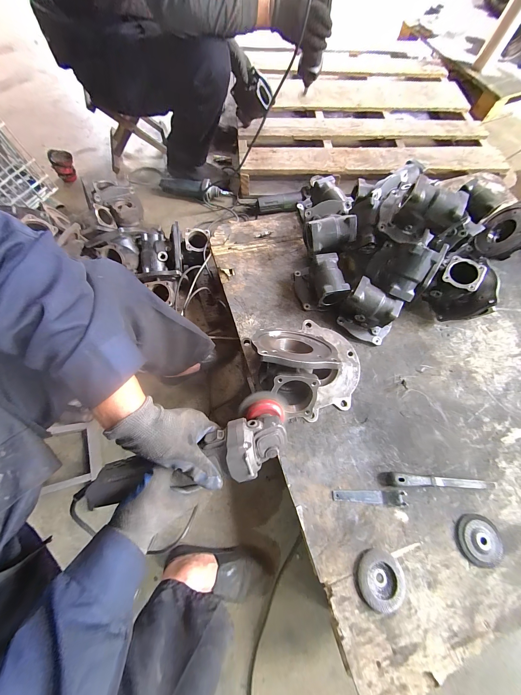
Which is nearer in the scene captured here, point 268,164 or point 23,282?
point 23,282

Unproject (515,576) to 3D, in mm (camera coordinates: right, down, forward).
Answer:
(558, 501, 540)

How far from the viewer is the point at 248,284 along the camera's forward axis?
0.747 metres

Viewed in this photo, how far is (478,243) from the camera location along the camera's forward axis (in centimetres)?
83.2

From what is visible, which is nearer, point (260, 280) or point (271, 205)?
point (260, 280)

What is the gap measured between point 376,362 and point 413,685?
62.5 centimetres

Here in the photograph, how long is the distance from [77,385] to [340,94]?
174.7 cm

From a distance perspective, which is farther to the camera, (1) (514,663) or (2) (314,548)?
(1) (514,663)

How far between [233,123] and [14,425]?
4.937 feet

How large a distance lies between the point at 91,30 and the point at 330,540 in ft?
4.740

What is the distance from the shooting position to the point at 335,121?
3.821ft

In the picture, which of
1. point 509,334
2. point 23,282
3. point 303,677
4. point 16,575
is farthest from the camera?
point 509,334

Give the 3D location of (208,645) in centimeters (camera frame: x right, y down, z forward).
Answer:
(-8.3, 48.0, 39.8)

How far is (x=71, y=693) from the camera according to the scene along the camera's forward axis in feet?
0.661

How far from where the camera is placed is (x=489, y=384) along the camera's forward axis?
2.265 ft

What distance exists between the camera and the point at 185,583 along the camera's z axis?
1.668 ft

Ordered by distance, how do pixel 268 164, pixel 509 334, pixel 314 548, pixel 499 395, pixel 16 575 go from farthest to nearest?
pixel 268 164 → pixel 509 334 → pixel 499 395 → pixel 314 548 → pixel 16 575

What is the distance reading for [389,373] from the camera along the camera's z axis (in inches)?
26.62

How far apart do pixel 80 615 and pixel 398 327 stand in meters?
0.827

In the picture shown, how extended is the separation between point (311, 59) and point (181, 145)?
19.01 inches

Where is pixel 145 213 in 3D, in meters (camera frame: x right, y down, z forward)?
(-0.476, -0.557, 1.025)

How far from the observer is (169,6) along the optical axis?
571 millimetres

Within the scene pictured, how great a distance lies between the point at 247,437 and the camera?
0.332 meters
